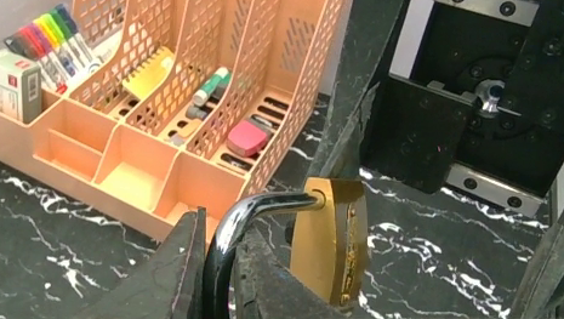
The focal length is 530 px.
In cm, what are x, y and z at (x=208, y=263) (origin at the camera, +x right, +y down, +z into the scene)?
(-1.7, 2.4, 12.0)

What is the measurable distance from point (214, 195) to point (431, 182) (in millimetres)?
369

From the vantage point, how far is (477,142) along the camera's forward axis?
246mm

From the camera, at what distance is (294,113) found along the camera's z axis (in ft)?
2.235

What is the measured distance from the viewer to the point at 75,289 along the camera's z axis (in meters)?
0.525

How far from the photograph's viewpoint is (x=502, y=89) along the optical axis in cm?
22.8

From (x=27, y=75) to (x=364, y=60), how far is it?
46.9cm

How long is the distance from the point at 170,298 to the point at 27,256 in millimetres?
527

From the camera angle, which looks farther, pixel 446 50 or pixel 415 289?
pixel 415 289

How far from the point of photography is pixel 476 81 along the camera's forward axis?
23.7 centimetres

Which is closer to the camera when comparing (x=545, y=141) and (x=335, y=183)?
(x=335, y=183)

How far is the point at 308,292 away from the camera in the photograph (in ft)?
0.304

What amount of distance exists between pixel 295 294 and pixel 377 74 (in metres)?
0.143

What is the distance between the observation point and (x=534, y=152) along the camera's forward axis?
23.6cm

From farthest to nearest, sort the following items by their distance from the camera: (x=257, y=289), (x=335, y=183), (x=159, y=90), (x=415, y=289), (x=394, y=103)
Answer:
(x=159, y=90)
(x=415, y=289)
(x=394, y=103)
(x=335, y=183)
(x=257, y=289)

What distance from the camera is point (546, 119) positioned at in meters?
0.218

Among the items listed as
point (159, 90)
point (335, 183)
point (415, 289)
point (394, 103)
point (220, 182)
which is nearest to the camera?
point (335, 183)

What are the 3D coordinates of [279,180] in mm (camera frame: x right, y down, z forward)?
(-5, 27, 690)

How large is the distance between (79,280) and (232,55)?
409 mm

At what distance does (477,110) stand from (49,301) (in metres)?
0.452

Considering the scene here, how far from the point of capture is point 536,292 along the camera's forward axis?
0.581ft

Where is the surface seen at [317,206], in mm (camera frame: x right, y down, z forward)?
(12, 17, 190)
